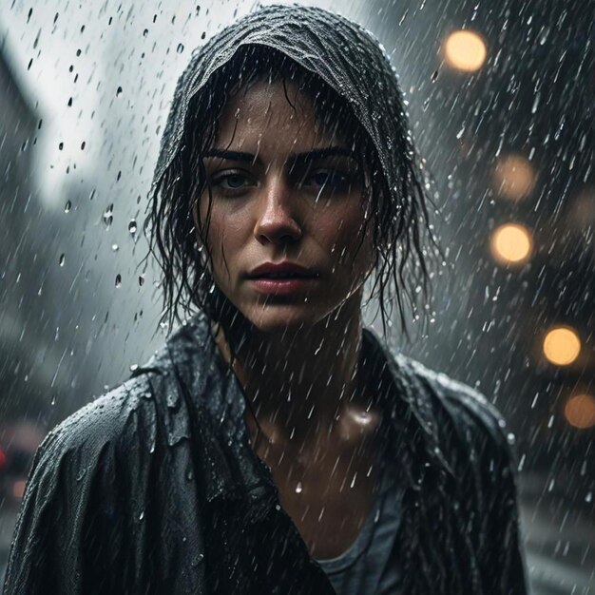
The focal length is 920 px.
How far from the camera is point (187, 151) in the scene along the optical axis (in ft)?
7.66

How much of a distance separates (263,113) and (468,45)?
7.32 meters

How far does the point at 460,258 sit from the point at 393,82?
7916 mm

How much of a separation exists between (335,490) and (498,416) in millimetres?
725

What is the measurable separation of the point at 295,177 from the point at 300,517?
883 millimetres

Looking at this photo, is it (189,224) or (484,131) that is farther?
(484,131)

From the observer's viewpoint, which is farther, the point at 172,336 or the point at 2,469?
the point at 2,469

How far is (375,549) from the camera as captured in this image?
2.35 meters

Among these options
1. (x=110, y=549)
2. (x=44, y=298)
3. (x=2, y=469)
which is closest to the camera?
(x=110, y=549)

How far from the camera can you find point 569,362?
387 inches

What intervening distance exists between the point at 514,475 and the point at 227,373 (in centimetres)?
100

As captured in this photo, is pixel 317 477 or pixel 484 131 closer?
pixel 317 477

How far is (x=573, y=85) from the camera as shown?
25.5ft

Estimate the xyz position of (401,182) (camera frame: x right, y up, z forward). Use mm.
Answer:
(282, 310, 2482)

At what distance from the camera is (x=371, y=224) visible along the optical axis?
2363 mm

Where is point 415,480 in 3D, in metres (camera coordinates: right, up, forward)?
(0.33, -0.50, 2.52)

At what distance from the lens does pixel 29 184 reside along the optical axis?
623 inches

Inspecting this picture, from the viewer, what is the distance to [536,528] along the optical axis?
8.95m

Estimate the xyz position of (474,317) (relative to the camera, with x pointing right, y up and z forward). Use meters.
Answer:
(2.04, -0.23, 10.53)

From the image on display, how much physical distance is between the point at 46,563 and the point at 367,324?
3.88 ft

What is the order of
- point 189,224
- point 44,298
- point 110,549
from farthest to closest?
point 44,298 → point 189,224 → point 110,549

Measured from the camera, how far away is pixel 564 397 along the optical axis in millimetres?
9703

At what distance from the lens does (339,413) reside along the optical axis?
256cm
